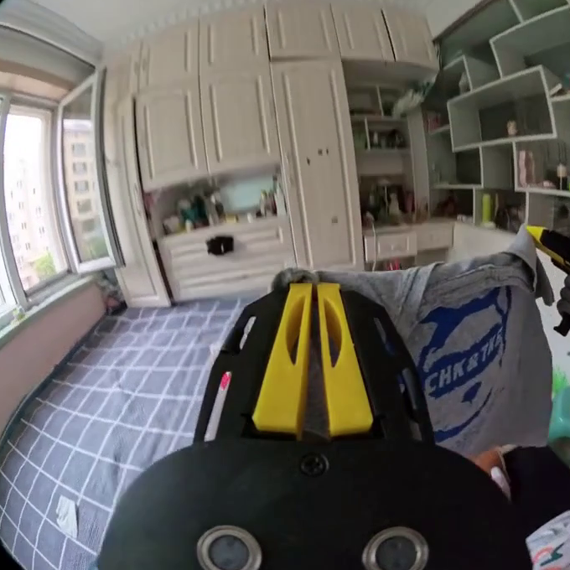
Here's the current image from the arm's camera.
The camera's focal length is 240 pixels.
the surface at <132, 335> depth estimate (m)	2.18
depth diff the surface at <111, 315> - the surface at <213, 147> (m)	0.58
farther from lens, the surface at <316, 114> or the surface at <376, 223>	surface at <376, 223>
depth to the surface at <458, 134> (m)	1.89
